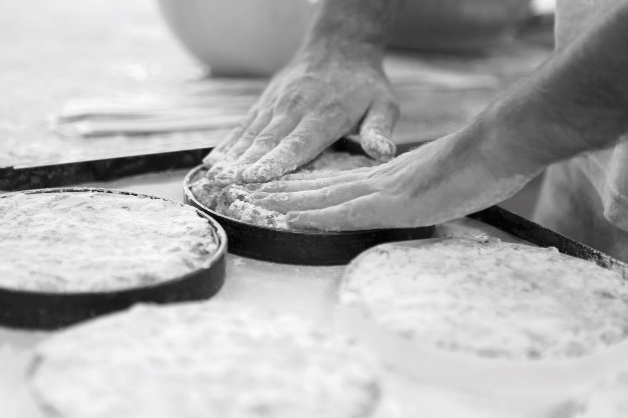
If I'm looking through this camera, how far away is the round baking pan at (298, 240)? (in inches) 28 in.
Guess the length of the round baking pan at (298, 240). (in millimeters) 190 mm.
